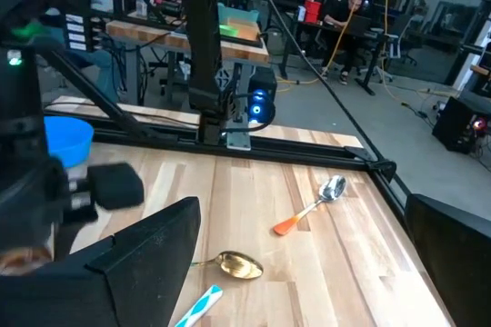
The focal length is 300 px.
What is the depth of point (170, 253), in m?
0.08
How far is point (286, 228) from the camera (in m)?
0.48
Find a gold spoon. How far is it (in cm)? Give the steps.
Pixel: (235, 262)
Edge pixels: (226, 272), (231, 251)
Size in pixels = sqrt((231 - 226)^2 + (272 - 251)^2) = 22 px
Physical size ≈ 2.9 cm
Distance from the camera = focal length * physical size / size in pixels = 300 * 2.9 / 22 = 39.5 cm
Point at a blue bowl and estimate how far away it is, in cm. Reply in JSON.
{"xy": [68, 131], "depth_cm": 52.6}
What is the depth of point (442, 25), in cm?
492.9
